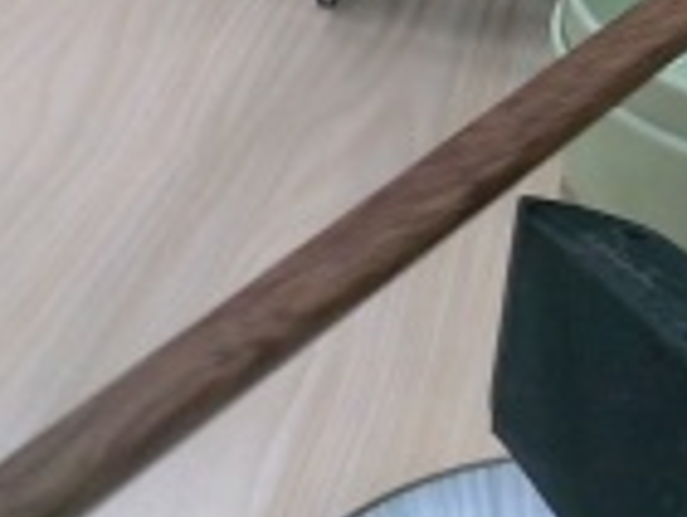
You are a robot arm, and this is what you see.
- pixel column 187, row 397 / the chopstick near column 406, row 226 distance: 2.1 centimeters
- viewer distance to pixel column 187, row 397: 7.1 centimeters
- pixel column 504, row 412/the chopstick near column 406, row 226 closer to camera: the chopstick near column 406, row 226
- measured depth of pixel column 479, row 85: 42.1 centimeters
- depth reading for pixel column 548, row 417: 10.0 centimeters
